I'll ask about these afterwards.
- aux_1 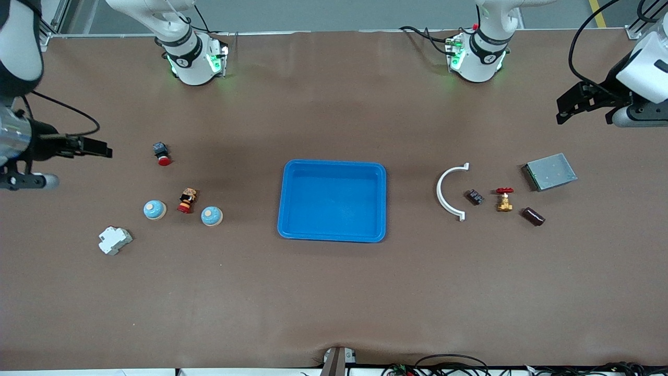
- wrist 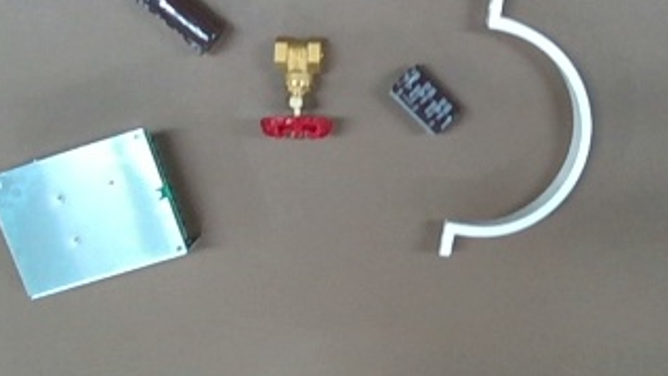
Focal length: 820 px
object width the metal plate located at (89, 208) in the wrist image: 0.14 m
